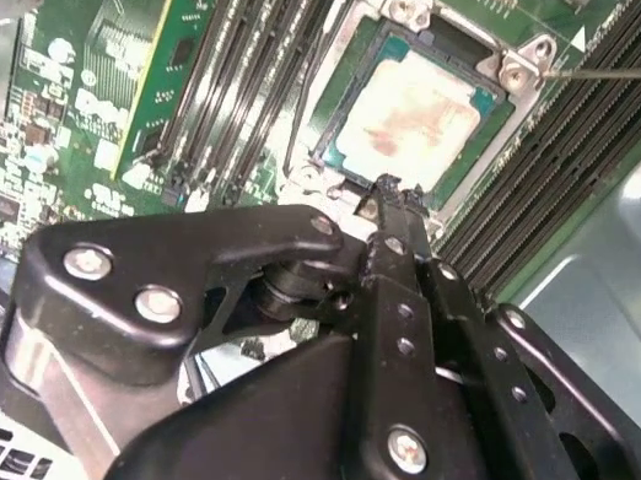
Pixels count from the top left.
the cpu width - 4 centimeters.
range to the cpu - 18 centimeters.
